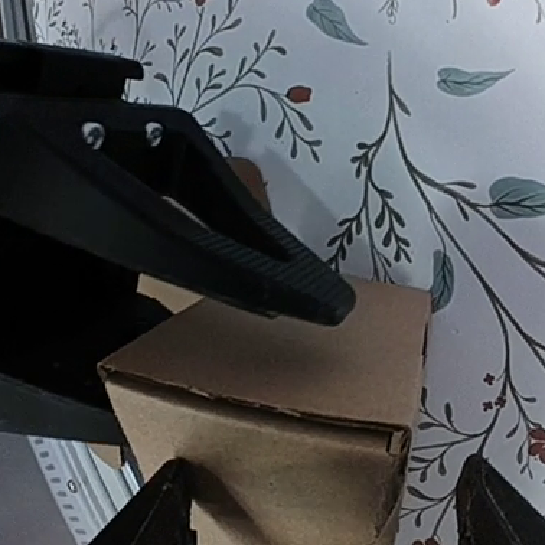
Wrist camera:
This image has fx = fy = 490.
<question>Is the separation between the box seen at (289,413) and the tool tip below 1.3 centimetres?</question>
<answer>no</answer>
